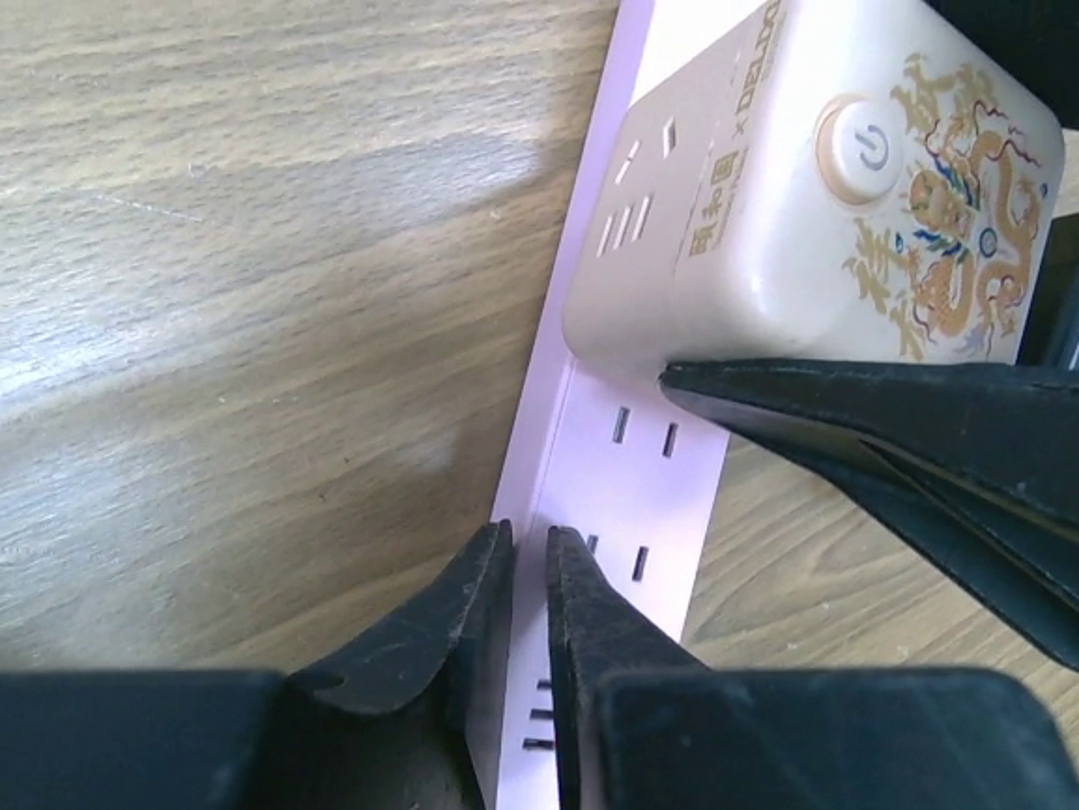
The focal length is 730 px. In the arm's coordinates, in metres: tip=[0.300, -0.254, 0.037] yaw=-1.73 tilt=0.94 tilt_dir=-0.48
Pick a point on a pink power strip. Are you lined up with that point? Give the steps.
Pink power strip: pixel (610, 462)
Spot straight below the gripper: (527, 538)
Error right in the picture ≈ 0.018 m
Error up in the picture ≈ 0.016 m
Picture right, in the arm's axes = (cos(yaw), sin(yaw)) = (cos(-1.73), sin(-1.73)) = (-0.159, -0.987)
Picture up, in the arm's axes = (-sin(yaw), cos(yaw)) = (0.987, -0.159)
Move = error right × picture right + error up × picture up = 0.018 × (-0.159, -0.987) + 0.016 × (0.987, -0.159) = (0.013, -0.020) m
Goal = tip + move = (0.300, -0.254) + (0.013, -0.020) = (0.313, -0.274) m
Length of the move = √(0.013² + (-0.020)²) = 0.024 m
Lined up (within 0.02 m)? 0.024 ≥ 0.02, so no
